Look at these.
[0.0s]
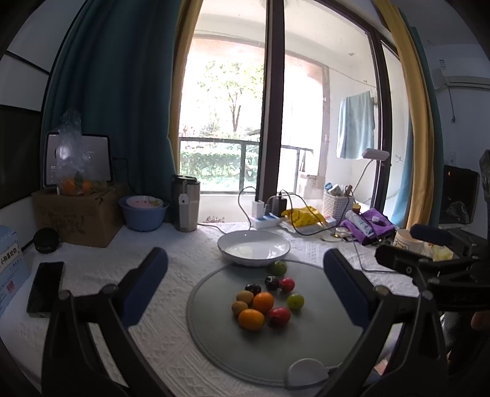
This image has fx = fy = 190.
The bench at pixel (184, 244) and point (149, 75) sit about 0.509 meters from each other.
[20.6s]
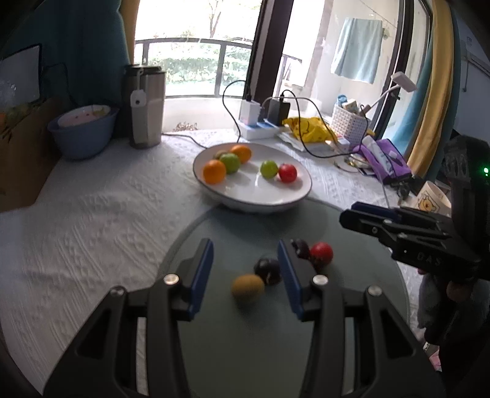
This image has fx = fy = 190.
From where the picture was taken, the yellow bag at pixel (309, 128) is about 0.404 meters away.
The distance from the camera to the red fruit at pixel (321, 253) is 0.178 meters.
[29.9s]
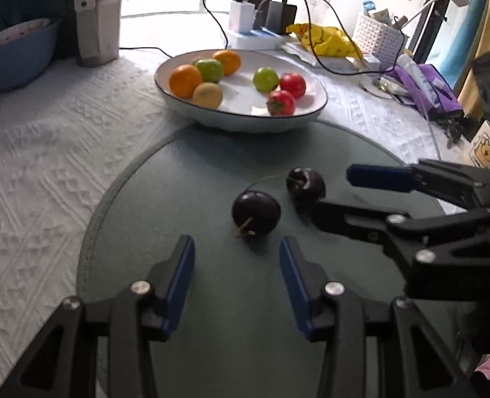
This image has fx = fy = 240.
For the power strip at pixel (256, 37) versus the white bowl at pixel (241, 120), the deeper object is the power strip.
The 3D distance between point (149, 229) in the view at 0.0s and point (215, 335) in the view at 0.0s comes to 0.394 meters.
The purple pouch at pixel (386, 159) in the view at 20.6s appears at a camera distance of 0.384 meters.
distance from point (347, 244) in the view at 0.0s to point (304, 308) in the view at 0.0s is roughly 0.324 meters
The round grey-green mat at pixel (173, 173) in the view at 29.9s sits 0.166 meters from the camera.
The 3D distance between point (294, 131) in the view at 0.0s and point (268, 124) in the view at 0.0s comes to 1.725 meters.
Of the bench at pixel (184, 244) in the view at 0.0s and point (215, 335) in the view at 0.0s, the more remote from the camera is the bench at pixel (184, 244) in the view at 0.0s.
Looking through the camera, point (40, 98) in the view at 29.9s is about 0.195 meters away.
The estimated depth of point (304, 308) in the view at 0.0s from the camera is 0.263 meters.
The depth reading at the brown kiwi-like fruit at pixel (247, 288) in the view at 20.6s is 0.141 meters.
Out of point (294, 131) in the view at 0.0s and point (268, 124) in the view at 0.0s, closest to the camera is point (268, 124) in the view at 0.0s.
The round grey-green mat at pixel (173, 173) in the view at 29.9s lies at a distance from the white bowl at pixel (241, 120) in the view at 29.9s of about 0.062 meters.
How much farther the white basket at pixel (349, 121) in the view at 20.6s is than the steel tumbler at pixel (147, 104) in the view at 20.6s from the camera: 0.165 meters.
